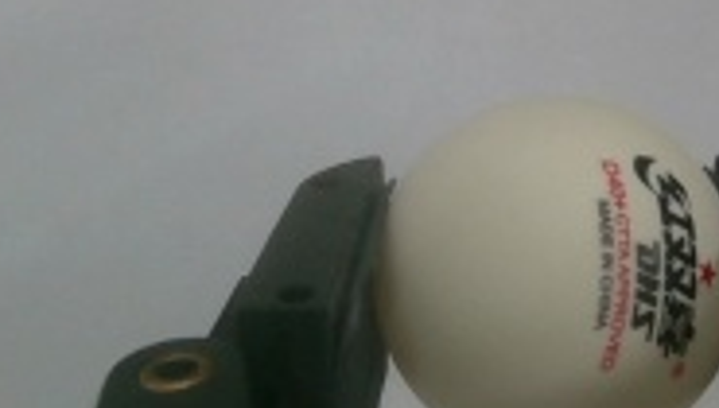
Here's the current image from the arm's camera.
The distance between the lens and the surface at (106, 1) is 226 mm.
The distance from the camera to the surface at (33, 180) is 195 mm.
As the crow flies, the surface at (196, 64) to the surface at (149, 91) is 14 mm.
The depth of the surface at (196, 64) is 220 mm.
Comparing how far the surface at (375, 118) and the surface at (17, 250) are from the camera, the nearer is the surface at (17, 250).
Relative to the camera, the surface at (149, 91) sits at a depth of 213 mm.
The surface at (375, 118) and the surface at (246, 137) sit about 34 mm from each other.
